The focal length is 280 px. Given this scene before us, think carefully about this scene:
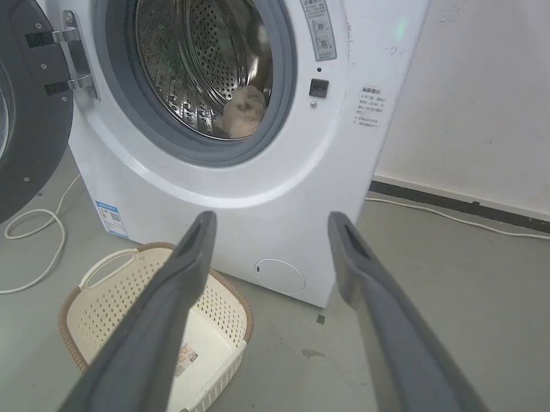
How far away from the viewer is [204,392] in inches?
14.44

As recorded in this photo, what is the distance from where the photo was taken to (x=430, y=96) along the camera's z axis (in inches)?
31.12

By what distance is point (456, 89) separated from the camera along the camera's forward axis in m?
0.761

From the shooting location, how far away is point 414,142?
879mm

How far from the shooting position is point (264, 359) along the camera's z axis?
0.562 m

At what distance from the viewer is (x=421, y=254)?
0.811 m

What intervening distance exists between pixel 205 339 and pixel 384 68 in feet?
1.863

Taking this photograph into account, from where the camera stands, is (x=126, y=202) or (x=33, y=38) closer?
(x=33, y=38)

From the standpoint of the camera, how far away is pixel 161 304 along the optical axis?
71mm

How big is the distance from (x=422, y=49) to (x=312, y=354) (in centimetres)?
79.3

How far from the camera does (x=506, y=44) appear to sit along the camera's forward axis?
671mm

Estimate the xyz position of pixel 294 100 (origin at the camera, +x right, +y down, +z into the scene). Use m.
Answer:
(0.026, -0.146, 0.388)

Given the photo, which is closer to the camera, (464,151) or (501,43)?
(501,43)

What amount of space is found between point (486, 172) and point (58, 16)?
1.106 meters

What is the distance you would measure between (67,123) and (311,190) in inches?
17.33

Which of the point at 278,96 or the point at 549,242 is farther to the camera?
the point at 549,242

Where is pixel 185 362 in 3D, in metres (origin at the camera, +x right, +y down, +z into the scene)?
(-0.173, 0.304, 0.533)
